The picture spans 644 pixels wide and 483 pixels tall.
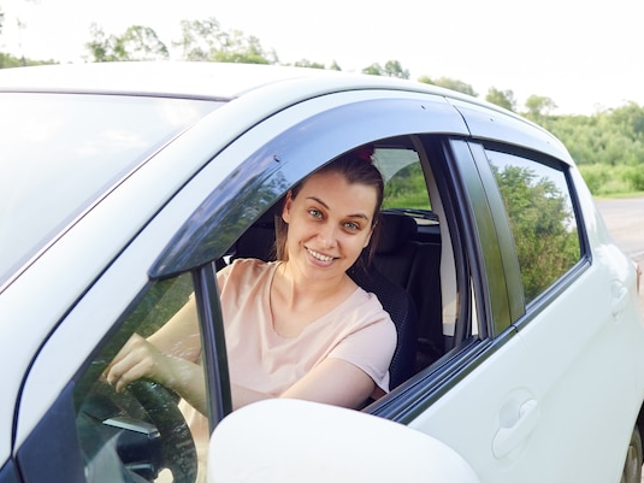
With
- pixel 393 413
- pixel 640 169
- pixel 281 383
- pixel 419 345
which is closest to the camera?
pixel 393 413

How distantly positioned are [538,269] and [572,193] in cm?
65

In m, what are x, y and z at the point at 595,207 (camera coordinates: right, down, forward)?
(1.11, -0.14, 2.79)

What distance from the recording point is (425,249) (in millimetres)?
2484

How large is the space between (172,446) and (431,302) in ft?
4.52

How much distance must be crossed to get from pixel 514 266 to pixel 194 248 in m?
1.11

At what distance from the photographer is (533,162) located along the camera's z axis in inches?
88.8

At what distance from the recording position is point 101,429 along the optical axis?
3.06 feet

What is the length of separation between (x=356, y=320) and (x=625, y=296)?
119 centimetres

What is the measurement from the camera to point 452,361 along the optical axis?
1.58m

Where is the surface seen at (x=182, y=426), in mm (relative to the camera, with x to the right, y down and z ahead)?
(-214, 285, 1065)

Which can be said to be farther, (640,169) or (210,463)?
(640,169)

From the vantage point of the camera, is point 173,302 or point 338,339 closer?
point 173,302

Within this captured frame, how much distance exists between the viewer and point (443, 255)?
2.09 meters

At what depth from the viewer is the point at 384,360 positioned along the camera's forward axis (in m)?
1.71

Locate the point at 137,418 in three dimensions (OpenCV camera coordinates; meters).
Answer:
(-0.27, 0.26, 1.02)

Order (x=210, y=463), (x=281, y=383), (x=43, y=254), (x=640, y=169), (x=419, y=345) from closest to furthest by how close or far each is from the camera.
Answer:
(x=210, y=463)
(x=43, y=254)
(x=281, y=383)
(x=419, y=345)
(x=640, y=169)

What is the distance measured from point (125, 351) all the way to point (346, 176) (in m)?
0.98

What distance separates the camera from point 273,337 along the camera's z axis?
178 centimetres

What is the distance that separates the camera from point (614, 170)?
43490mm

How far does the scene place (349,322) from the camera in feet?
5.76

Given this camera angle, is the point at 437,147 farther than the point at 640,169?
No

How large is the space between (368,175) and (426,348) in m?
0.58
